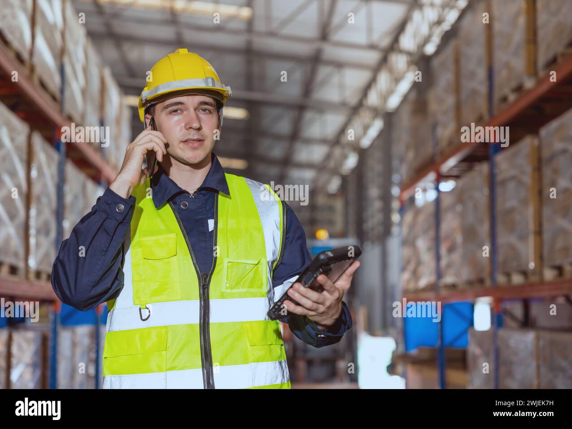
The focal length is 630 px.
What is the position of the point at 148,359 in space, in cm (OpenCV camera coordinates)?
(-45, 47, 207)

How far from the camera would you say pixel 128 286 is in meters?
2.17

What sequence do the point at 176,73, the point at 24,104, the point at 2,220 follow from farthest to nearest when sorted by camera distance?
the point at 24,104 → the point at 2,220 → the point at 176,73

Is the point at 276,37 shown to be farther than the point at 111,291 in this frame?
Yes

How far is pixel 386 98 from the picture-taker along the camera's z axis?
52.1 ft

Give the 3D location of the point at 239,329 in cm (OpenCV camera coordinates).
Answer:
(-16, 39, 215)

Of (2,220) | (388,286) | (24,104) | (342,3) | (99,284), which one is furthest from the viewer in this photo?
(388,286)

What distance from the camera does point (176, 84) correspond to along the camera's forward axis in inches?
95.2

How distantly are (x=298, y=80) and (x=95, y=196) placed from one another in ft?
34.6

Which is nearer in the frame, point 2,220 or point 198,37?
point 2,220

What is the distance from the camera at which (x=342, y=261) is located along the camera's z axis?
82.5 inches

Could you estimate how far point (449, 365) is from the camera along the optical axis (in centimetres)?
887

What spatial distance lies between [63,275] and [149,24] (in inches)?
554

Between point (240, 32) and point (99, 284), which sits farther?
point (240, 32)

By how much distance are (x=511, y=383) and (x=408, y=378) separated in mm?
4105

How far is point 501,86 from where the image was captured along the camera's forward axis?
19.8ft

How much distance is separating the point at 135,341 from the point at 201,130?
823 millimetres

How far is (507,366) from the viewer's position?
5747mm

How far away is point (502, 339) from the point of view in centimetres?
590

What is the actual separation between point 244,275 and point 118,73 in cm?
1741

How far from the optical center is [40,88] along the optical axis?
204 inches

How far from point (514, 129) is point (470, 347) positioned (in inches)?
92.4

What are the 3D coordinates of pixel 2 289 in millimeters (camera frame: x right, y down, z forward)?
(-1904, 505, 4241)
